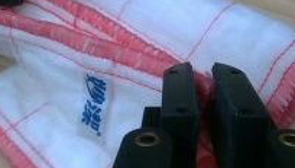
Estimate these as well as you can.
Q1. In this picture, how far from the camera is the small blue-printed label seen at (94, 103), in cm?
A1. Depth: 12.0 cm.

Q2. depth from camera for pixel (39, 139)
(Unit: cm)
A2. Maybe 13.2 cm.

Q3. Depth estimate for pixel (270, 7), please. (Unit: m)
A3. That's 0.170 m.

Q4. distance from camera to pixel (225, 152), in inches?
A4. Around 3.1 in.

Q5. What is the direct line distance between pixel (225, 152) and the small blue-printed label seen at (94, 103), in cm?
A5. 5.7 cm

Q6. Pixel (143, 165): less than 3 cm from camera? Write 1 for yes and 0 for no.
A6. 0

